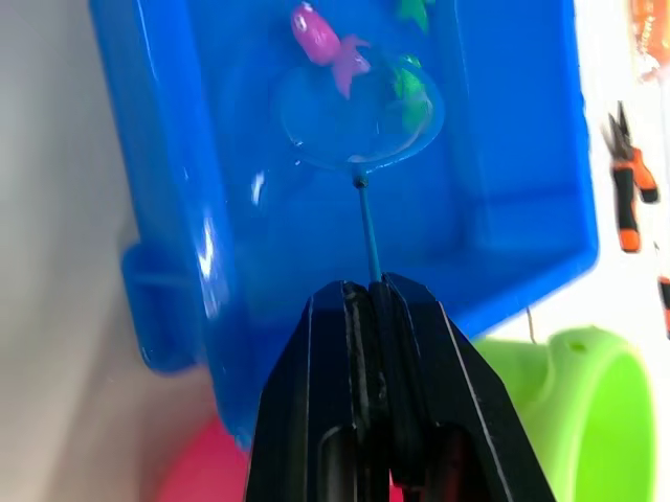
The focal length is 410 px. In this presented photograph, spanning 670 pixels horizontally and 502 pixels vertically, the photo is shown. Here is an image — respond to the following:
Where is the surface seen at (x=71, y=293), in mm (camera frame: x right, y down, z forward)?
(-82, 14, 127)

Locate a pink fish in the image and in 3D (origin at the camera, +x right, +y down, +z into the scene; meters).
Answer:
(324, 37), at (-0.004, -0.084, 0.164)

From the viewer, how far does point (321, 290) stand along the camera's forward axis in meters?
0.081

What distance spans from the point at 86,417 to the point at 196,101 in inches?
4.15

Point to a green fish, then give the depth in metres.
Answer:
(411, 94), 0.168 metres

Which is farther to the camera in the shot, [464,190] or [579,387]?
[464,190]

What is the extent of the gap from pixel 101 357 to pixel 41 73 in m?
0.089

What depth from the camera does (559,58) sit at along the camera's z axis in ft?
0.654

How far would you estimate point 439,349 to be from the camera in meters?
0.065

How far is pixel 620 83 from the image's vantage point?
415 mm

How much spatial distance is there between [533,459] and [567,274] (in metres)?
0.166

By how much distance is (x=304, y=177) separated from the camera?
173 millimetres

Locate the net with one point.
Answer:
(362,127)

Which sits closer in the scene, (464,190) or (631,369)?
(631,369)

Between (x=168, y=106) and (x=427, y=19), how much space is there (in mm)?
186

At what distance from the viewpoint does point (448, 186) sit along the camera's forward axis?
23.9 centimetres

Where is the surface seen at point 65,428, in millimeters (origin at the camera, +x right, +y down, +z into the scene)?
(-83, 55, 125)

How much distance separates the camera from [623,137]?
422 millimetres

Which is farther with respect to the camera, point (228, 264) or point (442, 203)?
point (442, 203)

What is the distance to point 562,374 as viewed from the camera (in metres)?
0.150
